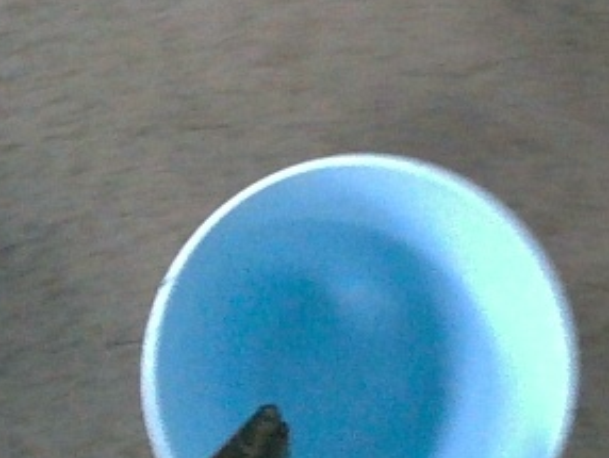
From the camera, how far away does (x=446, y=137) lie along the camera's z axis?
10.33 inches

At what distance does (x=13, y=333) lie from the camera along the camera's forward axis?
242 millimetres

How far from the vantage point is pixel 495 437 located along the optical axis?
0.181 m

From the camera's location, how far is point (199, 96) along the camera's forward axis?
0.852 ft

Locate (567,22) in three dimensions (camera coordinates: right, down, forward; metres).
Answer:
(0.088, -0.069, 0.274)

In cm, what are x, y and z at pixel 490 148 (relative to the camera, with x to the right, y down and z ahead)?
(5.9, -2.6, 26.3)

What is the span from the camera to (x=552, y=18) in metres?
0.274

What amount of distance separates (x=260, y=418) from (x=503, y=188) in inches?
7.14

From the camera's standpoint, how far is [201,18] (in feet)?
0.870

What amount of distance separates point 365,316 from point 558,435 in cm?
6.8

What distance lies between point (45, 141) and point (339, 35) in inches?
3.60

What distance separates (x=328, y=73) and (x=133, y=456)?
0.408 ft

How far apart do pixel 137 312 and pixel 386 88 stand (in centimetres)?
10.0

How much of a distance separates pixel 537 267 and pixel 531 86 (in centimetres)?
11.7

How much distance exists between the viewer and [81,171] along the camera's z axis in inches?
9.95

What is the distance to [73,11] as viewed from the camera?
0.861 ft

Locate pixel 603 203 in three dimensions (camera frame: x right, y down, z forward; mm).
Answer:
(96, -8, 262)

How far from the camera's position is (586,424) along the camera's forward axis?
246 mm
